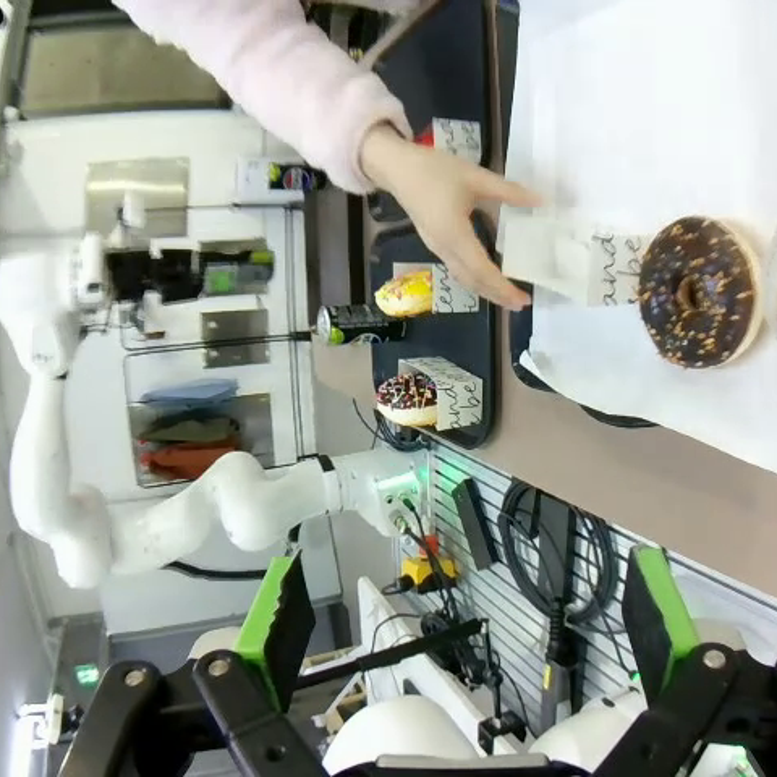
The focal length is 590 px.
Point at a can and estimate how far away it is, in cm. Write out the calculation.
Position in the image: (342, 322)
Edge pixels: (316, 325), (405, 322)
Apparent size = √((405 - 316)² + (325 - 322)²) = 89 px
Real size ≈ 12.0 cm
Distance from the camera = focal length · real size / apparent size = 590 · 12.0 / 89 = 79.6 cm
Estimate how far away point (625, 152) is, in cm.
37.7
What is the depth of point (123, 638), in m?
4.158
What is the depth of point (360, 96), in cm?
46.2
